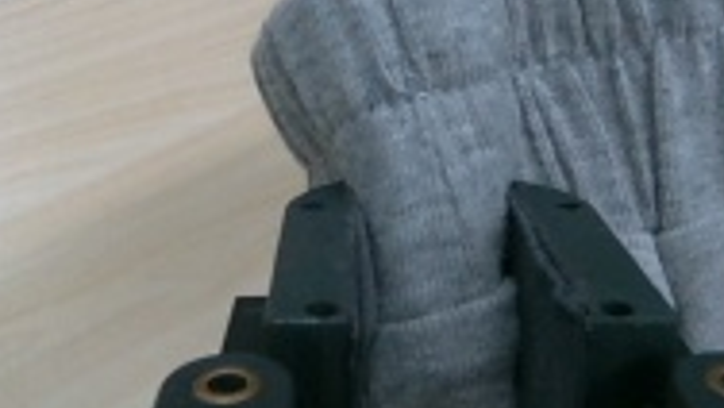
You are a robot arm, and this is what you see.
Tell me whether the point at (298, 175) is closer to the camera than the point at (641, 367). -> No.
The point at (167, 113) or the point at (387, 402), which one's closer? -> The point at (387, 402).
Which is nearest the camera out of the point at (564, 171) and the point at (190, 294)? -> The point at (564, 171).
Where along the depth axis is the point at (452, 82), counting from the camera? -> 13.0 cm.
